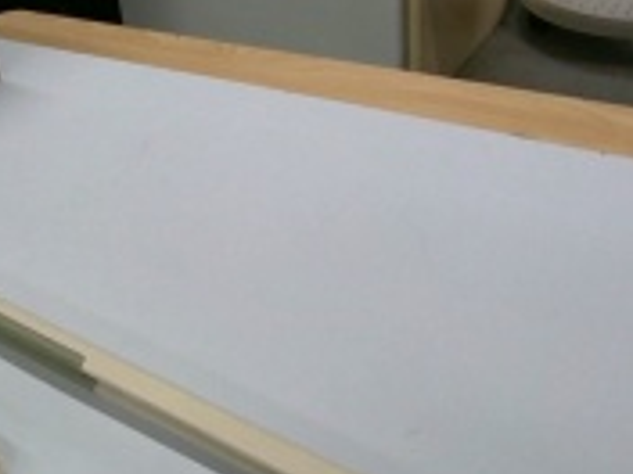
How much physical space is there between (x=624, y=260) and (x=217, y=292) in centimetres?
18.3

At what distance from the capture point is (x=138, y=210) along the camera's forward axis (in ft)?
1.392

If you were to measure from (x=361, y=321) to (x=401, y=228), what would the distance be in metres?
0.070

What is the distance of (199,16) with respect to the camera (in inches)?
70.36

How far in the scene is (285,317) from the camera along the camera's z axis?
348mm

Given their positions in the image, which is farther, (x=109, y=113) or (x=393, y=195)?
(x=109, y=113)

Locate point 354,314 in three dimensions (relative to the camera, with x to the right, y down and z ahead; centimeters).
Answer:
(1.5, 3.3, 34.8)

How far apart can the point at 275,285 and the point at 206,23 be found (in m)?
1.533

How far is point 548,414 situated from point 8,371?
8.59 inches

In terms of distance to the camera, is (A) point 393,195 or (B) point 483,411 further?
(A) point 393,195

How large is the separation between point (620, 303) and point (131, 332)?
20.9 cm

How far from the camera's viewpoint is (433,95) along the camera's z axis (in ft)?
1.800

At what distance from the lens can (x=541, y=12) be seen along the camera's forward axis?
190.5 centimetres

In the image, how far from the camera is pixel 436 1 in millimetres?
1650

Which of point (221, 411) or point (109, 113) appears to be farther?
point (109, 113)

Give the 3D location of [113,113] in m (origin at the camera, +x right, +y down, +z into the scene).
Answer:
(-0.139, -0.085, 0.519)

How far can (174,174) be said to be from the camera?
1.482 feet

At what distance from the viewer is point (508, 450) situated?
0.288m

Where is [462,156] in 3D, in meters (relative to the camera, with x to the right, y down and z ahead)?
(0.079, -0.045, 0.446)

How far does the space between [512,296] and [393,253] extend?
0.192ft

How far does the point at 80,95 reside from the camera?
0.547 m

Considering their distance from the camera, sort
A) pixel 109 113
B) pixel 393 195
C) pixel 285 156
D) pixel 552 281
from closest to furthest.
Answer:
1. pixel 552 281
2. pixel 393 195
3. pixel 285 156
4. pixel 109 113

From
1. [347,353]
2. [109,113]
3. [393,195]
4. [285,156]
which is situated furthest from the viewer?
[109,113]
